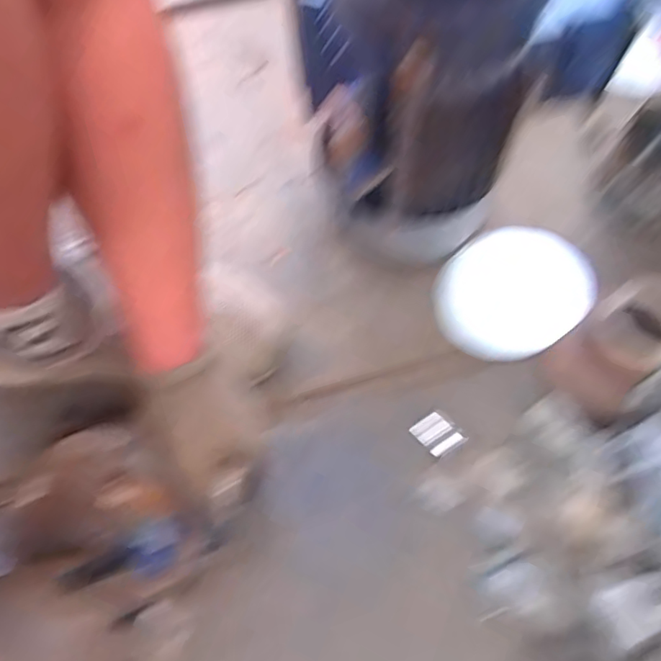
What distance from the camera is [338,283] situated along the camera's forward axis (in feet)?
1.950

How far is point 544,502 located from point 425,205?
0.266m

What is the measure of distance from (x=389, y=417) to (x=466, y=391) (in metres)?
0.077

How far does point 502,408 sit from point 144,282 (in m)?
0.331

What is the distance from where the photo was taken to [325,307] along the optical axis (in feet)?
1.907

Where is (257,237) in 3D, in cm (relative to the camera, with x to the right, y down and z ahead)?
(-7.9, -10.0, 62.7)

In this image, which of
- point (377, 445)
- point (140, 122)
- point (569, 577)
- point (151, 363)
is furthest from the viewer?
point (377, 445)

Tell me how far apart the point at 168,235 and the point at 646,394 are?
395 mm

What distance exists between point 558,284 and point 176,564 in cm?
42.5

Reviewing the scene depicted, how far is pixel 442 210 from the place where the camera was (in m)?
0.494

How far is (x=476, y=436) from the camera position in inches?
20.32

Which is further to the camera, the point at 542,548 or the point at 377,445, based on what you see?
the point at 377,445

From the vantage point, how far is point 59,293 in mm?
422

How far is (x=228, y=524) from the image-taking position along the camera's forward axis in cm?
45.1

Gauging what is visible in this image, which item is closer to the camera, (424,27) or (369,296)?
(424,27)

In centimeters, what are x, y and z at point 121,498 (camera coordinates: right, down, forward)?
(-15.7, 12.6, 43.2)

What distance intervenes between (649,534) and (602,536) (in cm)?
3.4

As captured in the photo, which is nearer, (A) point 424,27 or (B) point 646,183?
(A) point 424,27

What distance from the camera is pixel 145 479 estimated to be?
0.436m

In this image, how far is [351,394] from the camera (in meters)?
0.545

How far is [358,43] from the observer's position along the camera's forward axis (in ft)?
1.249

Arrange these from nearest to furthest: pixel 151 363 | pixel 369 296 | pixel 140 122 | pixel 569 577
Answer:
pixel 140 122
pixel 151 363
pixel 569 577
pixel 369 296

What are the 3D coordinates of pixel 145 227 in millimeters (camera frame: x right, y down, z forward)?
(-112, -62, 351)
